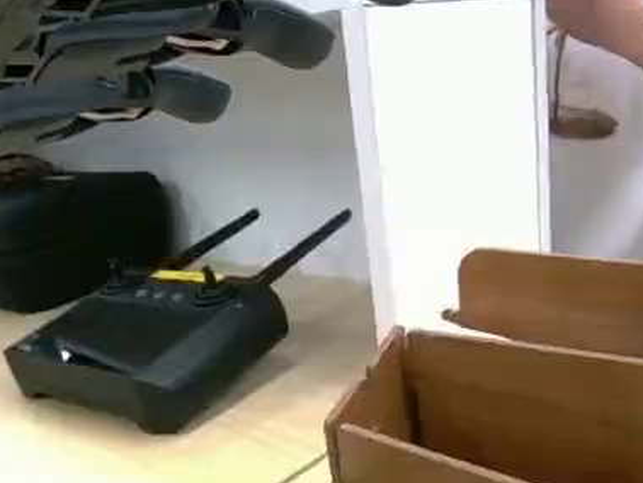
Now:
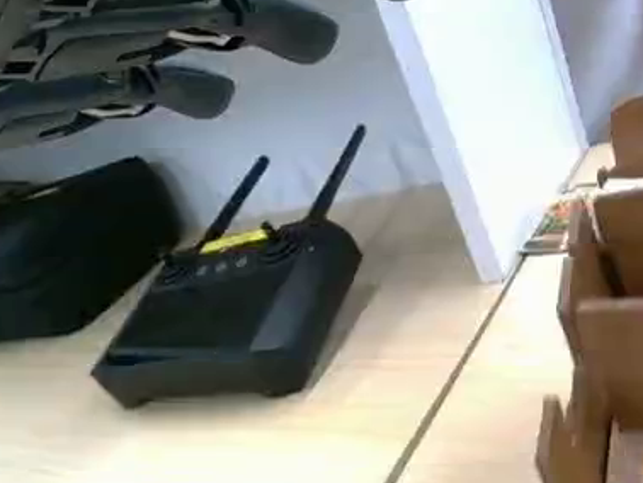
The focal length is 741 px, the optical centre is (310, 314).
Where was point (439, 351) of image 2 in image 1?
[307, 440]
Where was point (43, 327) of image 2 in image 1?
[6, 299]
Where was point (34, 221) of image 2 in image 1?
[30, 202]
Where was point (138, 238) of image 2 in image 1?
[124, 248]
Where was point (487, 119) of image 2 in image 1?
[433, 238]
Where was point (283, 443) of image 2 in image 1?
[128, 476]
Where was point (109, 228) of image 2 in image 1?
[99, 229]
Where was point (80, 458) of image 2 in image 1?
out of view
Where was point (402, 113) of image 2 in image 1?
hidden
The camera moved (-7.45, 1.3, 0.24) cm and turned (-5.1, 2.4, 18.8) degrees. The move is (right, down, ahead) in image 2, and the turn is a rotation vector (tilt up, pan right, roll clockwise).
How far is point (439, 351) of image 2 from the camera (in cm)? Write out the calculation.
In image 1: (307, 440)
Lens distortion: small
Corrected for the turn = (307, 440) rotated by (5.1, -2.4, -18.8) degrees = (306, 373)
Parallax in x = 306 − 439 = -133 px
Pixels from centre = 306 − 310 = -4 px
Depth = (focal length × move right − pixels from centre × move ahead) / parallax = (741 × (-7.45) − (-4) × 0.24) / (-133) = (-5520.45 − (-0.96)) / (-133) = -5519.49 / (-133) = 41.5 cm
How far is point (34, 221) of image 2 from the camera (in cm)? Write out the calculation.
In image 1: (30, 202)
Lens distortion: small
Corrected for the turn = (30, 202) rotated by (5.1, -2.4, -18.8) degrees = (-42, 237)
Parallax in x = -42 − 34 = -76 px
Pixels from centre = -42 − 310 = -352 px
Depth = (focal length × move right − pixels from centre × move ahead) / parallax = (741 × (-7.45) − (-352) × 0.24) / (-76) = (-5520.45 − (-84.48)) / (-76) = -5435.97 / (-76) = 71.5 cm
